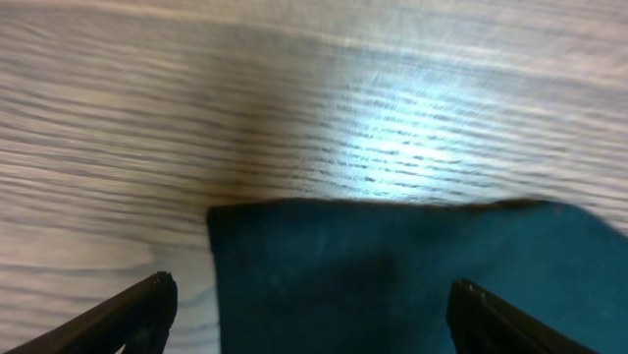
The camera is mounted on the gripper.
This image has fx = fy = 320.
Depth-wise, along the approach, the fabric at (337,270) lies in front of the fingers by 3 centimetres.
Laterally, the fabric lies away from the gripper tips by 1 centimetre to the right.
